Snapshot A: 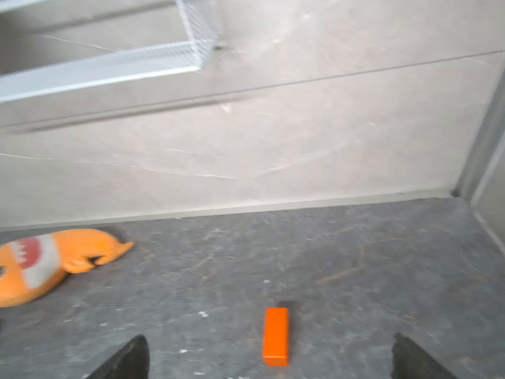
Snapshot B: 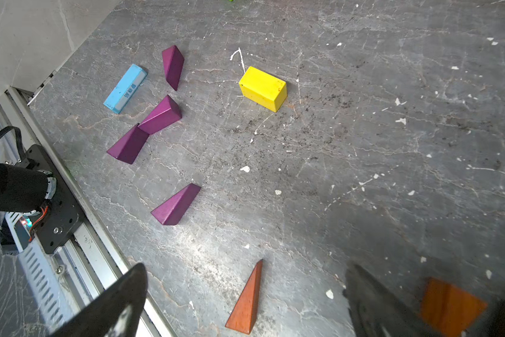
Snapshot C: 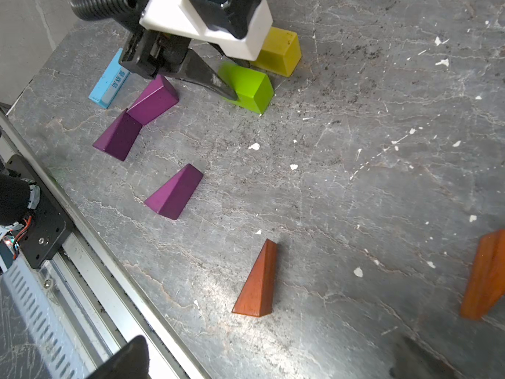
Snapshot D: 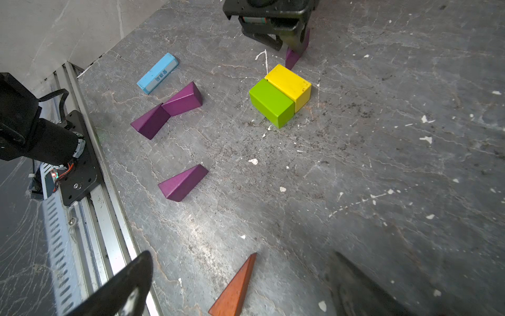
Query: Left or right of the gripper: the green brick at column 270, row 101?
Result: Measured against the claw, the green brick at column 270, row 101 lies right.
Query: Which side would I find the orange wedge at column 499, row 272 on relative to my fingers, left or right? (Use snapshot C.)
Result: To line up with the orange wedge at column 499, row 272, the gripper must shift right.
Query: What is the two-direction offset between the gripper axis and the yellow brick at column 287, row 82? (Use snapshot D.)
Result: Pointing the fingers straight at the yellow brick at column 287, row 82 calls for a shift of 57 mm to the right and 67 mm up.
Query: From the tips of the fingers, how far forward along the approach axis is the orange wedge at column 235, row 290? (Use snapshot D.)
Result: The orange wedge at column 235, row 290 lies ahead of the gripper tips, along the gripper axis, by 36 mm.
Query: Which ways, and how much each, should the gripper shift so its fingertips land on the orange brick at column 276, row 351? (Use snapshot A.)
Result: The end effector reaches the orange brick at column 276, row 351 with its fingertips after moving 1 mm to the left, 192 mm down and 132 mm forward.
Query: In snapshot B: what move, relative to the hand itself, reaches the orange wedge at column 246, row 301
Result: The hand-frame displacement from the fingertips to the orange wedge at column 246, row 301 is 5 mm to the left, 119 mm down and 56 mm forward.
